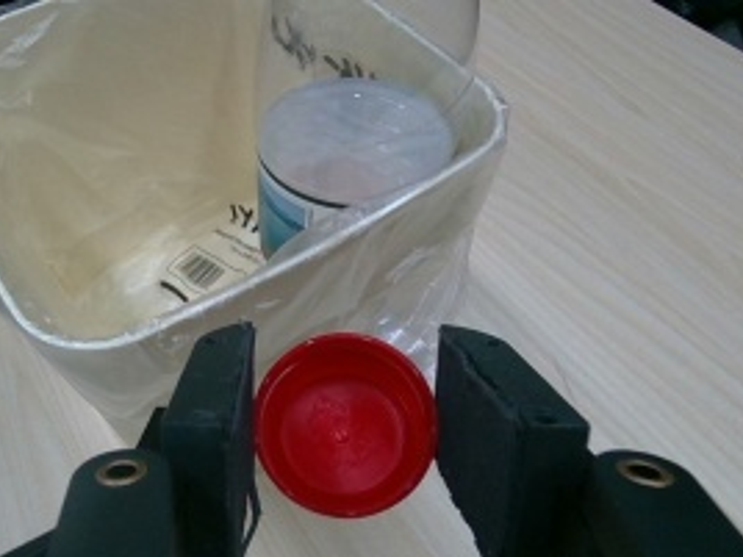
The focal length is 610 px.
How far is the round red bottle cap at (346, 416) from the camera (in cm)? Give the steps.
Actual size ≈ 2.8 cm
Edges: (346, 333), (346, 516)
Size in pixels = 516 − 333 = 183 px
Depth = focal length × actual size / size in pixels = 610 × 2.8 / 183 = 9.3 cm
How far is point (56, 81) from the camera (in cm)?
24.0
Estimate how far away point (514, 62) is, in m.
0.429
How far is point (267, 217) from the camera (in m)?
0.203
